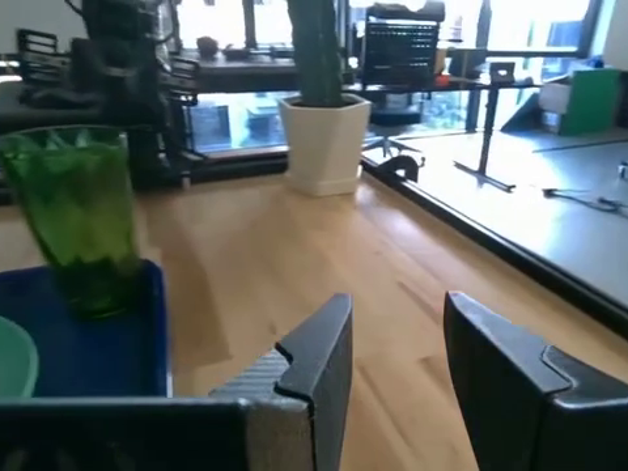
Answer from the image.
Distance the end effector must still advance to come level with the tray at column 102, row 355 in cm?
19.1 cm
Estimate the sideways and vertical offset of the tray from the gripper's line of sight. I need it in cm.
left: 22.1 cm, down: 15.4 cm
